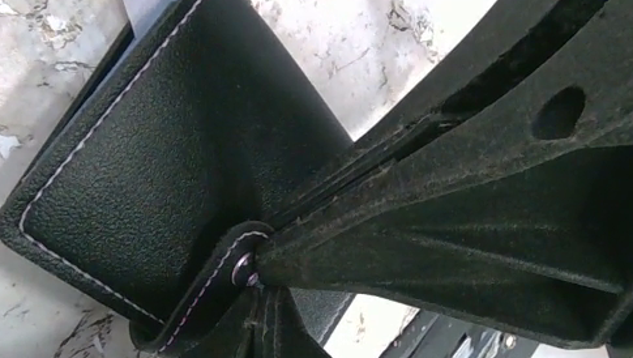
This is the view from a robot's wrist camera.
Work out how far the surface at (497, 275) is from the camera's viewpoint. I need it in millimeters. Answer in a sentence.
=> The distance from the camera to the surface at (497, 275) is 131mm.
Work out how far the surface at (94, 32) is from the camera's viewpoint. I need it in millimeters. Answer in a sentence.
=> The distance from the camera to the surface at (94, 32) is 122mm.
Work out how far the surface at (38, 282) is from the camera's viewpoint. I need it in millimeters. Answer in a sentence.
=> The distance from the camera to the surface at (38, 282) is 121mm.
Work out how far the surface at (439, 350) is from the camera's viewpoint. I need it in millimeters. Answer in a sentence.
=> The distance from the camera to the surface at (439, 350) is 272mm.
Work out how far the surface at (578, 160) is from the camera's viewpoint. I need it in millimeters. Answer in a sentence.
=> The distance from the camera to the surface at (578, 160) is 105mm.
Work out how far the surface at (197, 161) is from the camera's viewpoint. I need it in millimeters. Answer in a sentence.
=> The distance from the camera to the surface at (197, 161) is 129mm.
